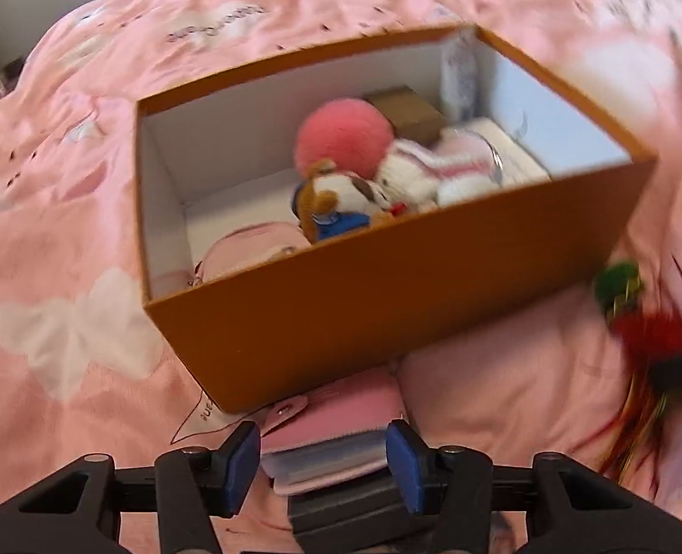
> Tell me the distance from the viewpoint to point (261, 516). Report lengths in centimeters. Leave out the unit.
22.9
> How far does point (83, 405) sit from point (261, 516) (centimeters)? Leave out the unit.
13.5
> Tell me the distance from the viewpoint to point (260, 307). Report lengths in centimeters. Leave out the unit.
19.7
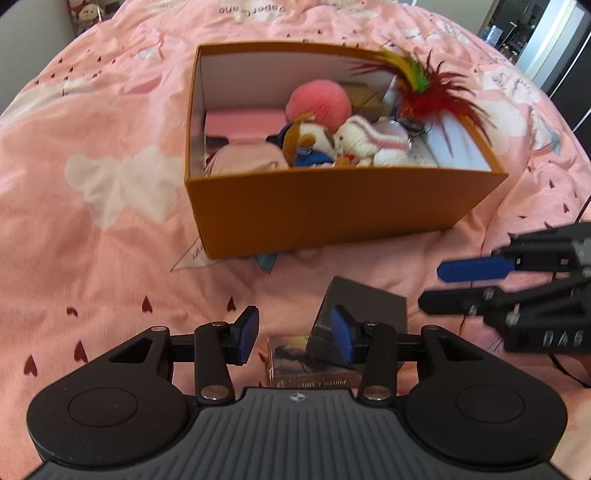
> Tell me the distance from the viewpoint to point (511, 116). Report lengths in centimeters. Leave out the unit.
29.7
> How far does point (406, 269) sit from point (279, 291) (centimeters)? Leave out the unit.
13.3
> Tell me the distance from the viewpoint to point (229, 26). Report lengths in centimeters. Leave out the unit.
46.1
